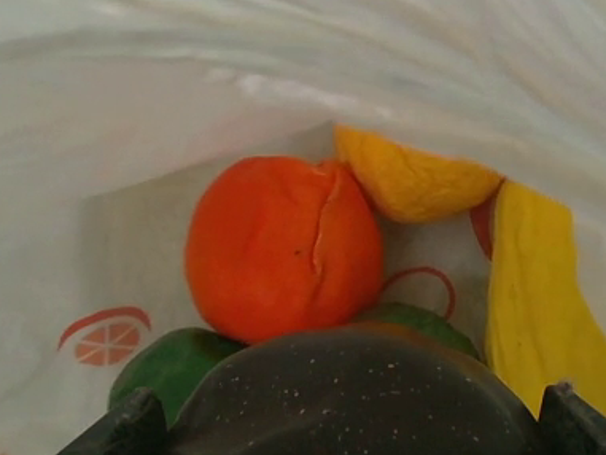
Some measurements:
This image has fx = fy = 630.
Taking x to grow rightward, would the offset dx = x_object - x_centre for the green fruit at 164,371 be positive or negative?
1) negative 2) positive
Answer: 1)
In standard image coordinates, where y grows downward, which of the green fruit at 164,371 or the orange fruit at 282,244 has the smaller y value?
1) the green fruit 2) the orange fruit
Answer: 2)
Suppose the dark brown speckled fruit at 355,443 and the green fruit at 164,371 were aligned directly in front of the lens, one behind the other. Which would hide the other, the green fruit at 164,371 or the dark brown speckled fruit at 355,443?
1) the green fruit 2) the dark brown speckled fruit
Answer: 2)
If you faced the camera, which of your ears, right or left, would be farther from the green fruit at 164,371?
1) right 2) left
Answer: 2)
If the gripper were directly over the yellow banana but should be over the orange fruit at 282,244, which way should it shift to correct the error, right or left?
1) left 2) right
Answer: 1)
If a spotlight crossed the photo starting at the left edge, would it light the yellow banana before or after lighting the centre?
1) after 2) before
Answer: 1)
